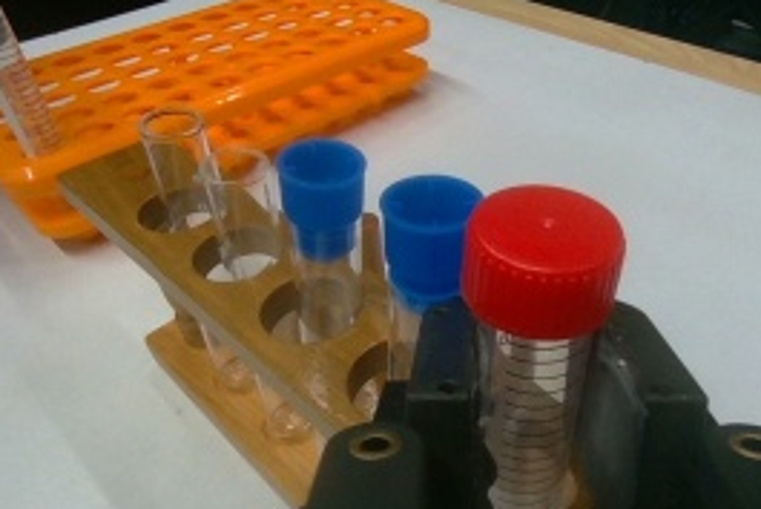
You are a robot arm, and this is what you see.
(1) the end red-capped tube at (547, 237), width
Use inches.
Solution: roughly 0.6 in
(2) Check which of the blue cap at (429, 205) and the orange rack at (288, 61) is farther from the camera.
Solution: the orange rack
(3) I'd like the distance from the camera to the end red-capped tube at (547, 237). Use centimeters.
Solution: roughly 6.7 cm
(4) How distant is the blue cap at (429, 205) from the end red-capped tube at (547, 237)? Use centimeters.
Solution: roughly 2.3 cm
